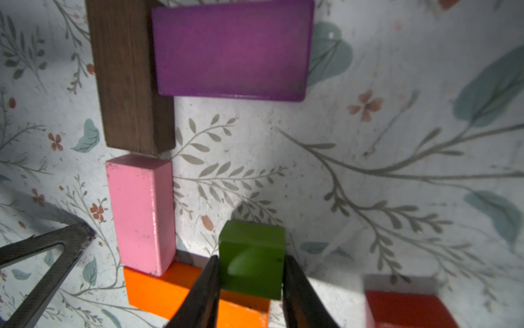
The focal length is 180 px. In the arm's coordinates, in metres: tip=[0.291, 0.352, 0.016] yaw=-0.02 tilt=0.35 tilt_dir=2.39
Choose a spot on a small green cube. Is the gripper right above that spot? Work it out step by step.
Small green cube: at (252, 244)
Spot straight below the gripper: (255, 265)
Offset right in the picture ≈ 0.002 m
Offset up in the picture ≈ 0.019 m
Picture right, in the arm's axes = (cos(yaw), sin(yaw)) = (cos(-0.02), sin(-0.02)) = (1.000, -0.020)
Picture up, in the arm's axes = (-sin(yaw), cos(yaw)) = (0.020, 1.000)
Move = offset right * picture right + offset up * picture up = 0.002 * (1.000, -0.020) + 0.019 * (0.020, 1.000) = (0.002, 0.019) m
Target = tip + move = (0.291, 0.352) + (0.002, 0.019) = (0.293, 0.371) m
Distance to move = sqrt(0.002^2 + 0.019^2) = 0.019 m
Lined up (within 0.02 m)? 0.019 < 0.02, so yes
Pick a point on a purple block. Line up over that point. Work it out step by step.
Purple block: at (232, 50)
Spot straight below the gripper: (255, 265)
Offset right in the picture ≈ -0.006 m
Offset up in the picture ≈ 0.091 m
Picture right, in the arm's axes = (cos(yaw), sin(yaw)) = (cos(-0.02), sin(-0.02)) = (1.000, -0.020)
Picture up, in the arm's axes = (-sin(yaw), cos(yaw)) = (0.020, 1.000)
Move = offset right * picture right + offset up * picture up = -0.006 * (1.000, -0.020) + 0.091 * (0.020, 1.000) = (-0.004, 0.091) m
Target = tip + move = (0.291, 0.352) + (-0.004, 0.091) = (0.287, 0.443) m
Distance to move = sqrt((-0.004)^2 + 0.091^2) = 0.091 m
Already lined up (within 0.02 m)? 0.091 >= 0.02, so no
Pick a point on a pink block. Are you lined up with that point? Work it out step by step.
Pink block: at (139, 175)
Spot straight below the gripper: (255, 265)
Offset right in the picture ≈ -0.055 m
Offset up in the picture ≈ 0.043 m
Picture right, in the arm's axes = (cos(yaw), sin(yaw)) = (cos(-0.02), sin(-0.02)) = (1.000, -0.020)
Picture up, in the arm's axes = (-sin(yaw), cos(yaw)) = (0.020, 1.000)
Move = offset right * picture right + offset up * picture up = -0.055 * (1.000, -0.020) + 0.043 * (0.020, 1.000) = (-0.054, 0.044) m
Target = tip + move = (0.291, 0.352) + (-0.054, 0.044) = (0.237, 0.396) m
Distance to move = sqrt((-0.054)^2 + 0.044^2) = 0.070 m
Lined up (within 0.02 m)? 0.070 >= 0.02, so no
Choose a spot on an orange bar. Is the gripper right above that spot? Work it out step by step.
Orange bar: at (157, 294)
Spot straight below the gripper: (255, 265)
Offset right in the picture ≈ -0.057 m
Offset up in the picture ≈ -0.026 m
Picture right, in the arm's axes = (cos(yaw), sin(yaw)) = (cos(-0.02), sin(-0.02)) = (1.000, -0.020)
Picture up, in the arm's axes = (-sin(yaw), cos(yaw)) = (0.020, 1.000)
Move = offset right * picture right + offset up * picture up = -0.057 * (1.000, -0.020) + (-0.026) * (0.020, 1.000) = (-0.058, -0.025) m
Target = tip + move = (0.291, 0.352) + (-0.058, -0.025) = (0.233, 0.327) m
Distance to move = sqrt((-0.058)^2 + (-0.025)^2) = 0.063 m
Lined up (within 0.02 m)? 0.063 >= 0.02, so no
